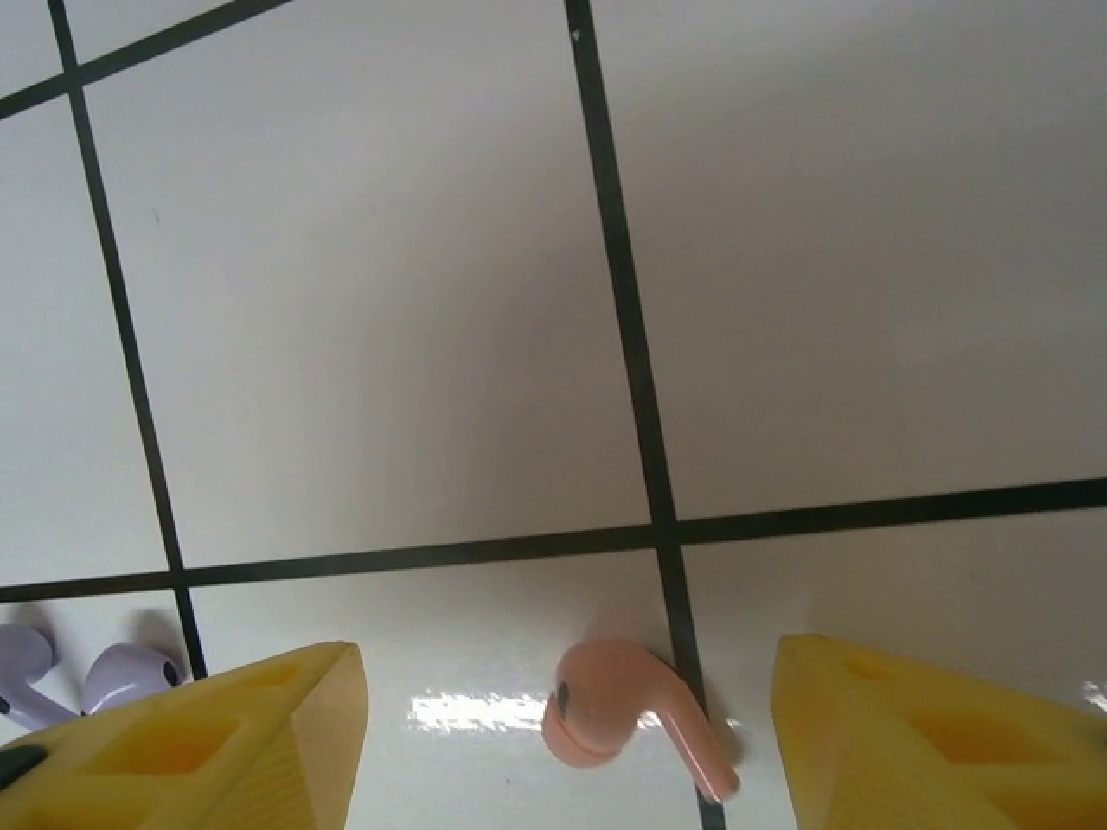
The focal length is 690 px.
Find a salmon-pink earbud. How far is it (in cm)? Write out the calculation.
Pixel: (627, 715)
Opposite edges: (554, 692), (734, 737)
Span in the image = √((734 − 554)² + (737 − 692)²) = 186 px
Actual span ≈ 2.9 cm
Depth = focal length × actual span ÷ span in the image = 690 × 2.9 ÷ 186 = 10.8 cm
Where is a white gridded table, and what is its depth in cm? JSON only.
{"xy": [381, 312], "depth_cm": 11.7}
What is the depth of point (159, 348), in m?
0.133
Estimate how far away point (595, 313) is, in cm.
10.6
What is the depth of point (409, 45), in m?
0.110
